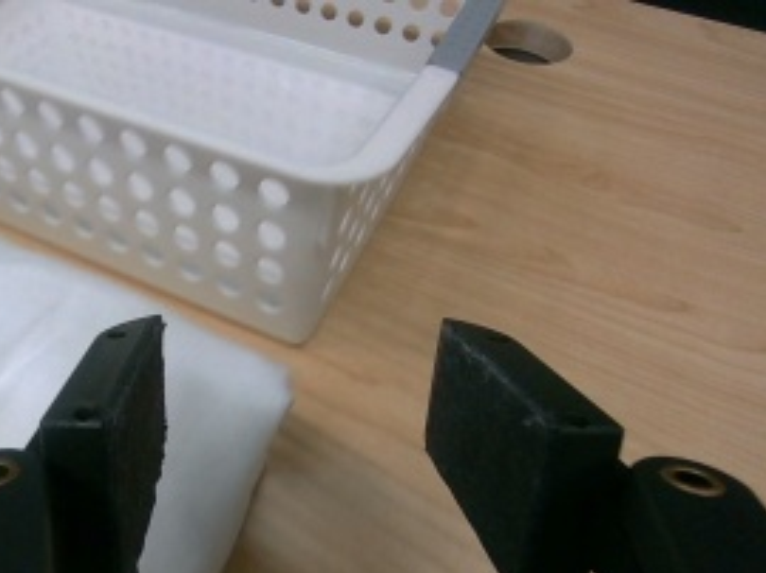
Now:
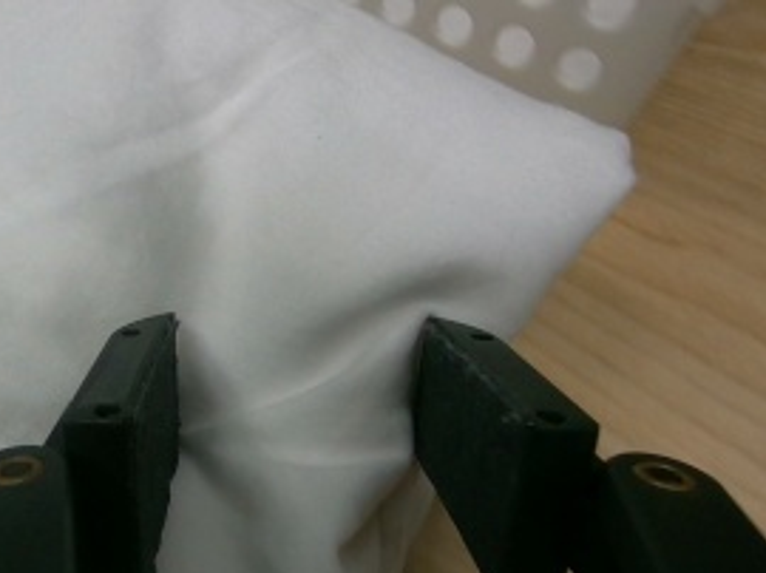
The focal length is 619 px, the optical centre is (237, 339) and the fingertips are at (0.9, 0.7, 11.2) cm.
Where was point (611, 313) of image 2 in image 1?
[324, 441]
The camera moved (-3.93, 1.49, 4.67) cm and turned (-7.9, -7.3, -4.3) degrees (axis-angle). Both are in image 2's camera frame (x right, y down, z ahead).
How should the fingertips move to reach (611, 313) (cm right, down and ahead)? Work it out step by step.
Same point in image 1: (324, 441)
Lens distortion: small
Corrected for the turn = (324, 441) rotated by (7.9, 7.3, 4.3) degrees = (400, 365)
Disparity in x = 400 - 611 = -211 px
Pixels from centre = 400 - 237 = 163 px
Depth = (focal length · move right - pixels from centre · move ahead) / disparity = (619 · (-3.93) - 163 · 4.67) / (-211) = (-2432.67 - 761.21) / (-211) = -3193.88 / (-211) = 15.1 cm
Right of the camera = (x - centre x) · depth / focal length = (611 - 237) · 15.1 / 619 = 9.1 cm
Down from the camera = (y - centre y) · depth / focal length = (313 - 339) · 15.1 / 619 = -0.6 cm
From the fingertips = (right, down, depth) - fingertips = (9.1, -0.6, 15.1) - (0.9, 0.7, 11.2) = (8.2, -1.3, 3.9) cm
Between the fingers? no
